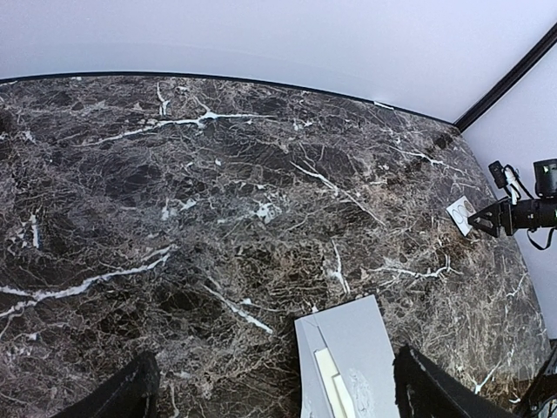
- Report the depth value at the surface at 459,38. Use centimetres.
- 49.1 cm.
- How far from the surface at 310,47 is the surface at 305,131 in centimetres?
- 16.1 cm.
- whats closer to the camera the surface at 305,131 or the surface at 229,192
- The surface at 229,192.
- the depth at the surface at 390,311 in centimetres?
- 35.6 cm.
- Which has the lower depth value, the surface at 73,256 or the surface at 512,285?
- The surface at 73,256.
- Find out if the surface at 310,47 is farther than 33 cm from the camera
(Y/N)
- Y.
